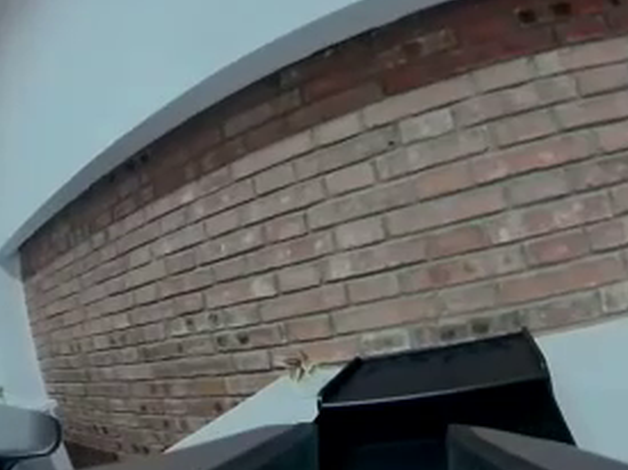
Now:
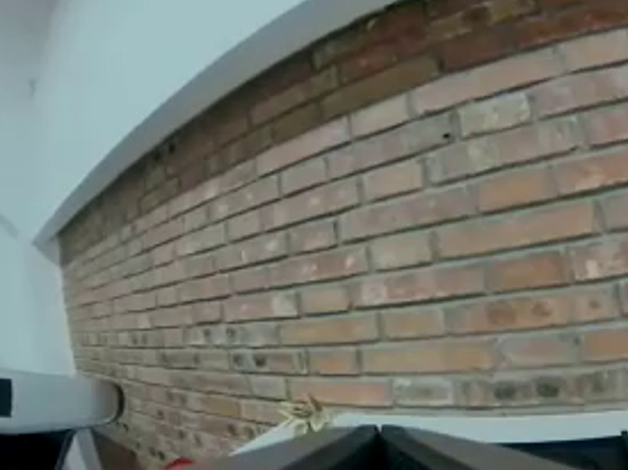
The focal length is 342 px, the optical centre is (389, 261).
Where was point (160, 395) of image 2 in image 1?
[143, 390]
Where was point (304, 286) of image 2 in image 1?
[280, 269]
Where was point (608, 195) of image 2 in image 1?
[512, 181]
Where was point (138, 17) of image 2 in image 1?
[110, 36]
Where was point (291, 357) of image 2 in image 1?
[271, 330]
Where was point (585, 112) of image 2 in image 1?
[493, 122]
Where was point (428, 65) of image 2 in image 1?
[374, 89]
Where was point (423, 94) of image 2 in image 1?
[371, 112]
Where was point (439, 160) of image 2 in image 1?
[386, 162]
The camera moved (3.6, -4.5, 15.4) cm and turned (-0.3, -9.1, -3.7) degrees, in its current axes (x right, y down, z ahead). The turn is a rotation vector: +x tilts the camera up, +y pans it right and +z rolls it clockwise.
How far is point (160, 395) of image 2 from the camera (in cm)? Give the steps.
Match in image 1: (143, 390)
Lens distortion: too large to triangulate
Depth by eye ≈ 90.6 cm
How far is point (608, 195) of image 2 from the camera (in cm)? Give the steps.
Match in image 1: (512, 181)
Lens distortion: too large to triangulate
Depth by eye ≈ 41.3 cm
